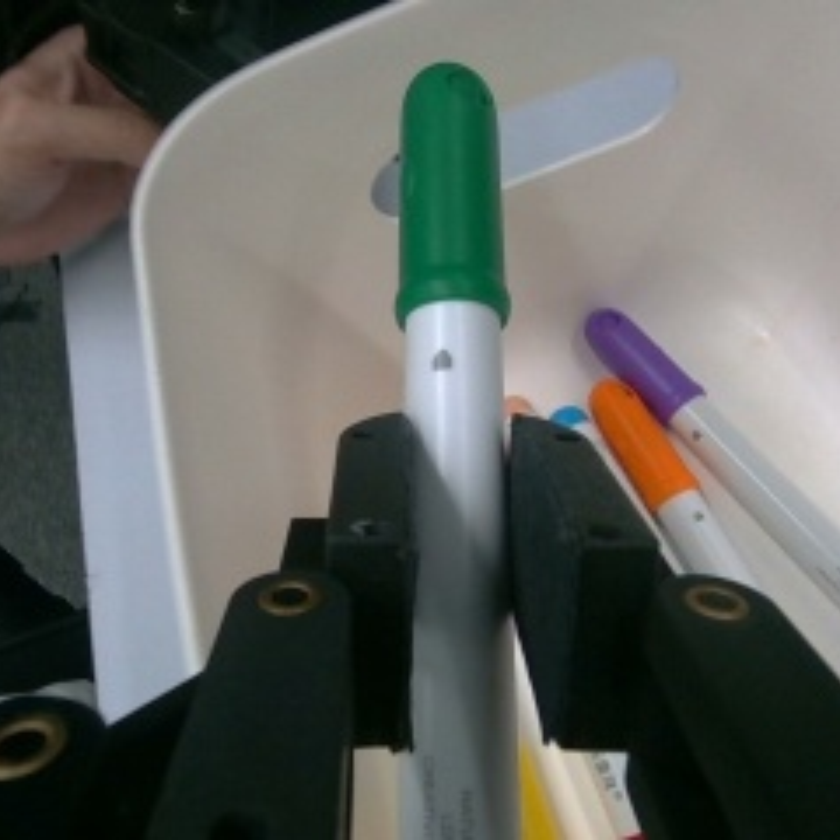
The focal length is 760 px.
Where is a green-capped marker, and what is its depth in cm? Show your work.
Location: (449, 145)
Edge pixels: (404, 194), (498, 194)
Size in the image = 498 - 404 = 94 px
True size ~ 1.5 cm
Depth = focal length * true size / size in the image = 760 * 1.5 / 94 = 12.1 cm
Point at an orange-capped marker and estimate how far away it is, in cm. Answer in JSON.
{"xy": [642, 446], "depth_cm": 23.9}
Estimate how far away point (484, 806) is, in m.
0.081
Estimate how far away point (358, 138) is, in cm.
18.3
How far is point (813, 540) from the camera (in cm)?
22.2
